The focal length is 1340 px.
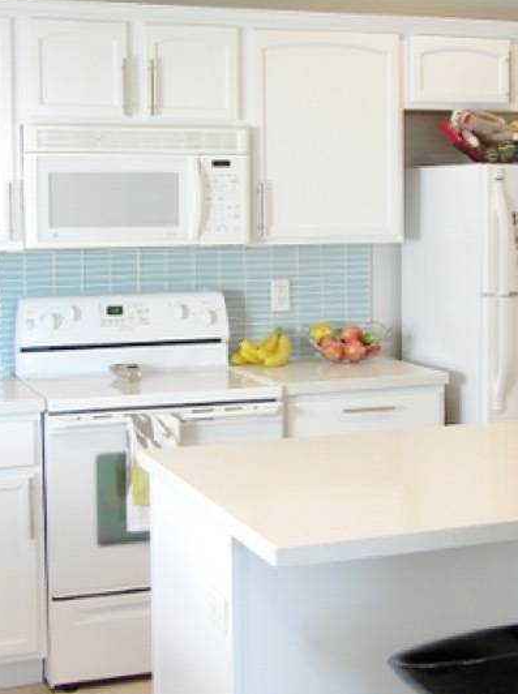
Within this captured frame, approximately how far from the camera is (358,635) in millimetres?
2686

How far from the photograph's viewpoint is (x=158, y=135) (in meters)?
4.33

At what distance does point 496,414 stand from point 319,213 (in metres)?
0.90

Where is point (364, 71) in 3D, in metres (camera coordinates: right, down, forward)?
(0.36, -0.94, 4.55)

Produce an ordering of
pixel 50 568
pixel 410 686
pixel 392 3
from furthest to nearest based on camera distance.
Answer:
pixel 392 3, pixel 50 568, pixel 410 686

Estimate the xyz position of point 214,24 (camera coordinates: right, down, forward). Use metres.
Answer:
(-0.14, -1.05, 4.34)

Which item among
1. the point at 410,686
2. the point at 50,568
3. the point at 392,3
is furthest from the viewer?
the point at 392,3

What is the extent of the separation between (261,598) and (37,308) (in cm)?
207

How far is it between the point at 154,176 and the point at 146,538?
1157 mm

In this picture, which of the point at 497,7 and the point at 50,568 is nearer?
the point at 50,568

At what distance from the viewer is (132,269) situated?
4.67 meters

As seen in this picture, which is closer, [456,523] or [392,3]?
[456,523]

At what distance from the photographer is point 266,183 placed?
14.7ft

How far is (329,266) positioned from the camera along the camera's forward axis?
4.95 meters

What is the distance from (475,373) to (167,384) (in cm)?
103

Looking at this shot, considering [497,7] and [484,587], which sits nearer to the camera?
[484,587]

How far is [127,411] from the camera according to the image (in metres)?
4.06

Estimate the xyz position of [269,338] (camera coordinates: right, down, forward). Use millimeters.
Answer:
(38, -31, 4763)

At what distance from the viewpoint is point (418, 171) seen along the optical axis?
190 inches

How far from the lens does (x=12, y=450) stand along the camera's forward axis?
13.1 ft

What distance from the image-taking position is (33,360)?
446cm

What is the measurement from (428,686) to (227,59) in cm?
261

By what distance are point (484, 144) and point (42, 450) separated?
185 cm
